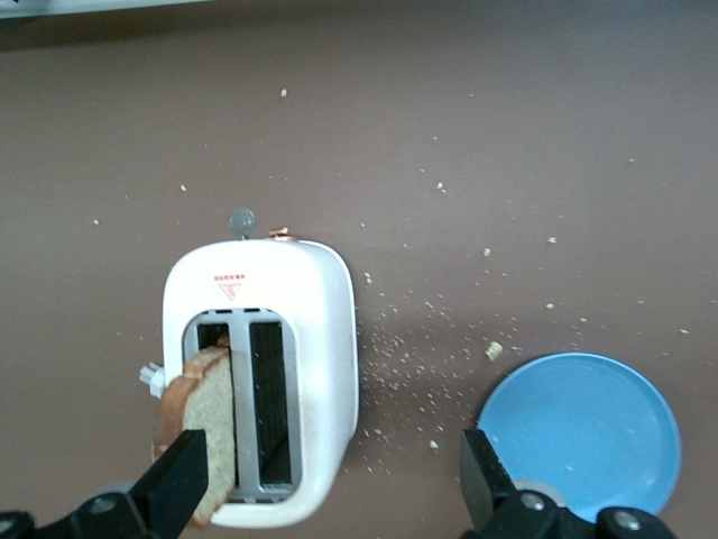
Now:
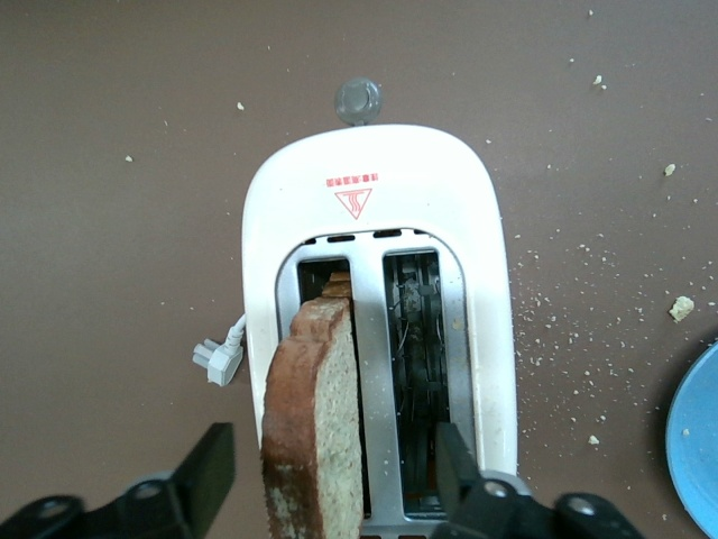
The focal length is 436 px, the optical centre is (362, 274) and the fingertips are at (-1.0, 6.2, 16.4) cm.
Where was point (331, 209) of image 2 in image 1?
[217, 294]
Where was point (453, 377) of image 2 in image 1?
[289, 401]
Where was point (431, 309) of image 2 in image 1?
[279, 357]
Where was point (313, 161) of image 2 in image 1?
[207, 263]
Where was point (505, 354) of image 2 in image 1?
[321, 386]
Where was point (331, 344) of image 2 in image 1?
[204, 379]
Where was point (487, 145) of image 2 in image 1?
[362, 227]
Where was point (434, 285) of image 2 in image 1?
[280, 342]
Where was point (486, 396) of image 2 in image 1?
[307, 413]
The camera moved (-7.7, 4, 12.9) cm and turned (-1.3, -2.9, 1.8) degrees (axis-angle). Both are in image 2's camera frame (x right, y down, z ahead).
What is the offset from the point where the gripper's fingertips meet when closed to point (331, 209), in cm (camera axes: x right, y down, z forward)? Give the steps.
Match in image 1: (217, 294)
Lens distortion: small
Corrected for the turn = (217, 294) rotated by (1.3, 2.9, -1.8) degrees = (242, 288)
Parallax in x = 242 - 331 = -89 px
Pixels from centre = 242 - 362 = -120 px
Depth = (focal length * move right - pixels from centre * move ahead) / parallax = (436 * (-7.7) - (-120) * 12.9) / (-89) = (-3357.2 - (-1548)) / (-89) = -1809.2 / (-89) = 20.3 cm
Right of the camera = (x - centre x) * depth / focal length = (331 - 362) * 20.3 / 436 = -1.4 cm
Down from the camera = (y - centre y) * depth / focal length = (209 - 274) * 20.3 / 436 = -3.0 cm
From the fingertips = (right, down, depth) - fingertips = (-1.4, -3.0, 20.3) - (-1.0, 6.2, 16.4) = (-0.4, -9.2, 3.9) cm
Between the fingers? no
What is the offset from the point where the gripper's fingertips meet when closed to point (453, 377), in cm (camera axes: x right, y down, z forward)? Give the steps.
Match in image 1: (289, 401)
Lens distortion: small
Corrected for the turn = (289, 401) rotated by (1.3, 2.9, -1.8) degrees = (316, 391)
Parallax in x = 316 - 453 = -137 px
Pixels from centre = 316 - 362 = -46 px
Depth = (focal length * move right - pixels from centre * move ahead) / parallax = (436 * (-7.7) - (-46) * 12.9) / (-137) = (-3357.2 - (-593.4)) / (-137) = -2763.8 / (-137) = 20.2 cm
Right of the camera = (x - centre x) * depth / focal length = (453 - 362) * 20.2 / 436 = 4.2 cm
Down from the camera = (y - centre y) * depth / focal length = (377 - 274) * 20.2 / 436 = 4.8 cm
From the fingertips = (right, down, depth) - fingertips = (4.2, 4.8, 20.2) - (-1.0, 6.2, 16.4) = (5.2, -1.4, 3.8) cm
Between the fingers? no
